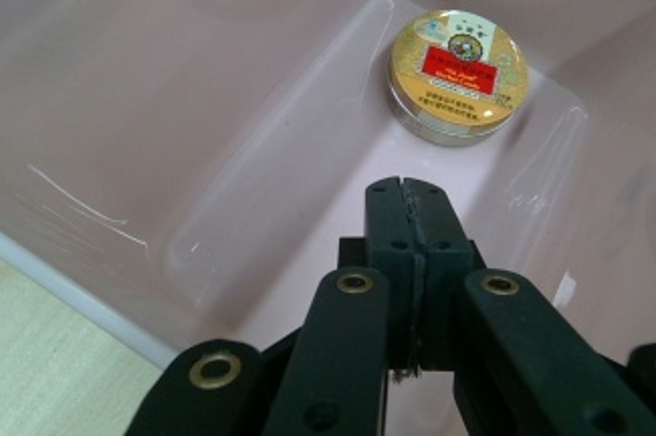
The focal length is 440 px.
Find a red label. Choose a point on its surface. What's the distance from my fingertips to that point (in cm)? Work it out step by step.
Where the fingertips would meet: pixel (402, 222), depth ≈ 11.4 cm
Red label: pixel (471, 75), depth ≈ 21.1 cm
Ahead = object depth − fingertip depth = 21.1 − 11.4 = 9.7 cm
Right of the fingertips ≈ 4.2 cm
Down from the fingertips ≈ -6.5 cm
Total distance = √(ahead² + right² + down²) = √(9.7² + 4.2² + (-6.5)²) = 12.4 cm
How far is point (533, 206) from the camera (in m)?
0.217
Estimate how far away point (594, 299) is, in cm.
19.9
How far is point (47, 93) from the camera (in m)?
0.113
